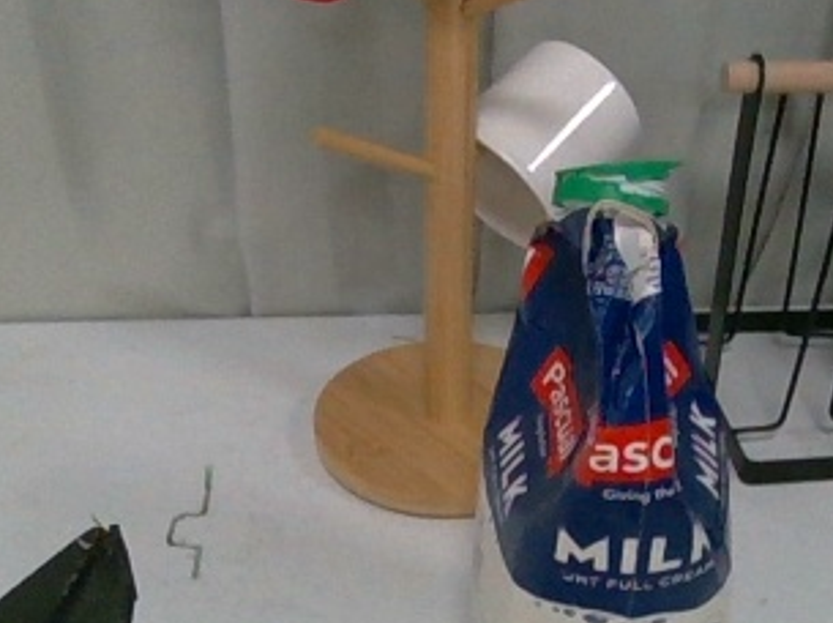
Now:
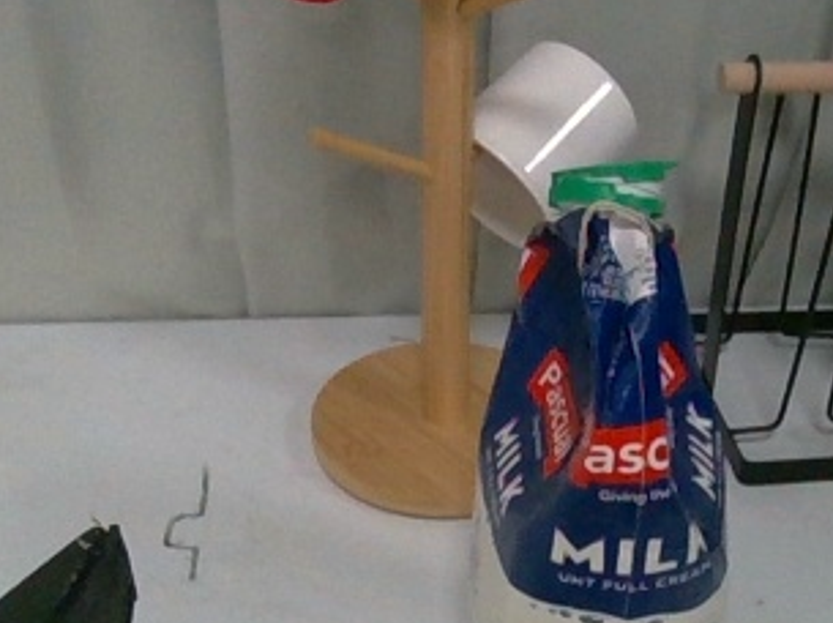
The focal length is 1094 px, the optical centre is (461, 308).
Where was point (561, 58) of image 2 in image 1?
[564, 57]
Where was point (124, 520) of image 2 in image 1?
[125, 520]
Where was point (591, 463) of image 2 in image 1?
[595, 461]
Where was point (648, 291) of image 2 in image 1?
[653, 289]
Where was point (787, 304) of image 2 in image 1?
[790, 304]
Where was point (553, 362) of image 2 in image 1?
[557, 361]
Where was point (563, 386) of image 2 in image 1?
[567, 385]
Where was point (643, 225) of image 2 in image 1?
[647, 224]
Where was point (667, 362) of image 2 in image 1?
[671, 360]
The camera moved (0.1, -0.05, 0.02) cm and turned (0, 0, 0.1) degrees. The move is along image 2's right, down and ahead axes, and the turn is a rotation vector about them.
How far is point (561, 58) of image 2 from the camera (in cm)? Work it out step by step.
Same point in image 1: (564, 57)
Lens distortion: small
Without the rotation = (564, 57) rotated by (0, 0, -0.1) degrees = (564, 57)
Parallax in x = 564 - 561 = 3 px, too small to triangulate
Depth: about 47.3 cm
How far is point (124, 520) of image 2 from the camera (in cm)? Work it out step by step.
Same point in image 1: (125, 520)
Lens distortion: small
Without the rotation = (125, 520) rotated by (0, 0, -0.1) degrees = (125, 521)
Parallax in x = 125 - 124 = 1 px, too small to triangulate
Depth: about 47.1 cm
